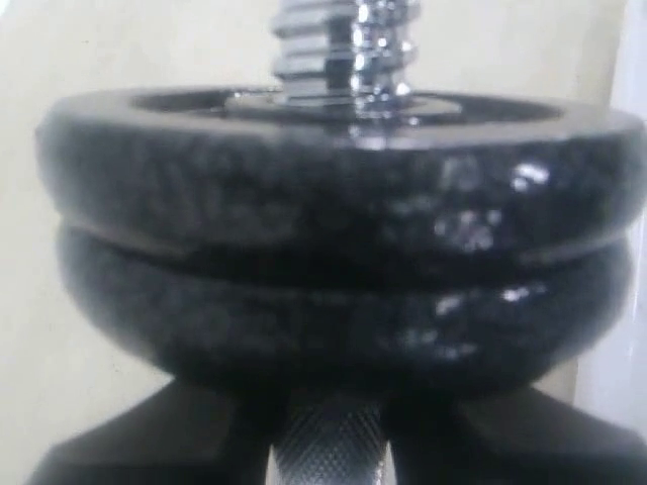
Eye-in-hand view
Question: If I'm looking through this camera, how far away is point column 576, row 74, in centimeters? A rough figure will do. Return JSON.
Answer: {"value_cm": 22}

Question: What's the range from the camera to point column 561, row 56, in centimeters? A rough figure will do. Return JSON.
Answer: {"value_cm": 23}

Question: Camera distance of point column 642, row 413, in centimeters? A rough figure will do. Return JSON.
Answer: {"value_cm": 18}

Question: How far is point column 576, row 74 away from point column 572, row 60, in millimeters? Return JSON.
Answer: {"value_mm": 8}

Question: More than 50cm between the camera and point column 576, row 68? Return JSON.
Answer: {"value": false}

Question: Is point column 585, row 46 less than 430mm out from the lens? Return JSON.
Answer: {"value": true}

